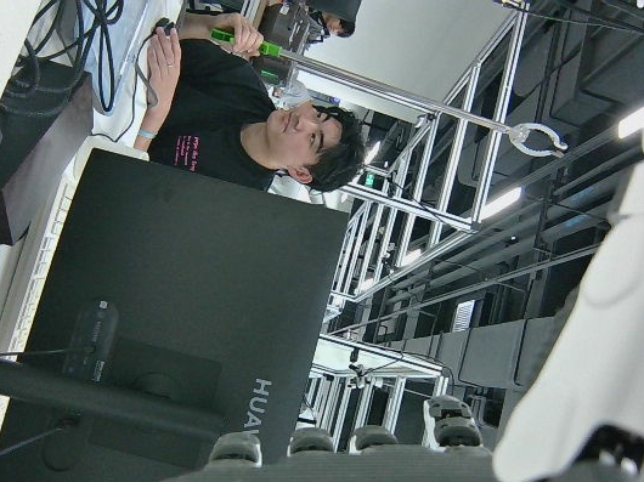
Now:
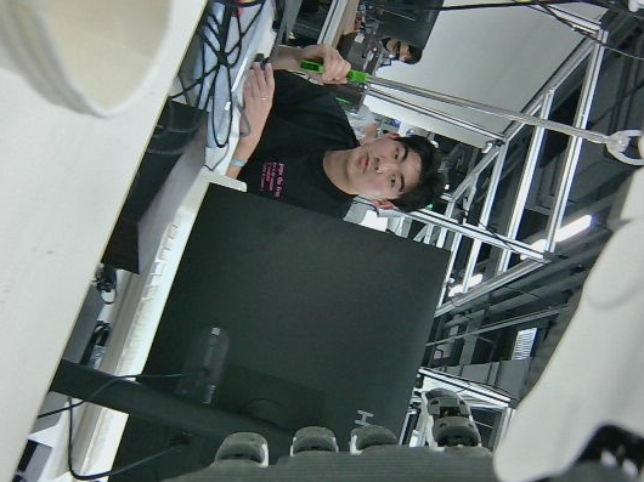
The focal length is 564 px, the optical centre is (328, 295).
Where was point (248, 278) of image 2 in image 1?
[137, 248]
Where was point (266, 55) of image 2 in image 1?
[172, 20]
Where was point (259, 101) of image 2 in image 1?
[165, 69]
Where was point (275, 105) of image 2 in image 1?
[186, 75]
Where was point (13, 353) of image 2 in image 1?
out of view
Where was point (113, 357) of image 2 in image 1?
[4, 340]
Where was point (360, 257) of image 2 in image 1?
[255, 223]
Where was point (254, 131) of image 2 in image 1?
[162, 101]
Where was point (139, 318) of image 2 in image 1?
[30, 297]
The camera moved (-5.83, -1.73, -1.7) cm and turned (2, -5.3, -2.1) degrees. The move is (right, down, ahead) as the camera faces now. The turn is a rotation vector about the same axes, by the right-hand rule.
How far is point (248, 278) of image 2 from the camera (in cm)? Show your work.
Match in image 1: (137, 248)
Lens distortion: small
Without the rotation = (137, 248) rotated by (-2, 5.3, 2.1) degrees = (195, 263)
Parallax in x = 195 - 248 = -53 px
Pixels from centre = 195 - 328 = -133 px
Depth = (focal length * move right - pixels from centre * move ahead) / parallax = (564 * (-5.83) - (-133) * (-1.7)) / (-53) = (-3288.12 - 226.1) / (-53) = -3514.22 / (-53) = 66.3 cm
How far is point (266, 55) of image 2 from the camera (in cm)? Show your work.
Match in image 1: (172, 20)
Lens distortion: small
Without the rotation = (172, 20) rotated by (-2, 5.3, 2.1) degrees = (238, 45)
Parallax in x = 238 - 266 = -28 px
Pixels from centre = 238 - 328 = -90 px
Depth = (focal length * move right - pixels from centre * move ahead) / parallax = (564 * (-5.83) - (-90) * (-1.7)) / (-28) = (-3288.12 - 153) / (-28) = -3441.12 / (-28) = 122.9 cm
